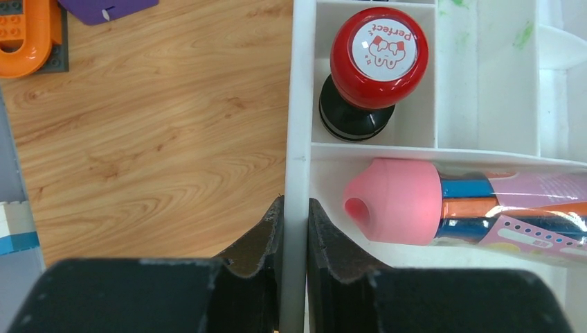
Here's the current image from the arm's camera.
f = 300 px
Operator: Give me the side offset to the pink cap, measured from the fingertips. Reply in plain English.
Robot: 0.04 m right, more or less.
Operator: Looking at this frame, how far are the fingertips from the white tray at [492, 110]? Reply in plain English.
Robot: Roughly 0.12 m.
Operator: Where along the depth axis is the pink cap, counting from the camera? Reply in plain English.
Robot: Around 0.13 m.
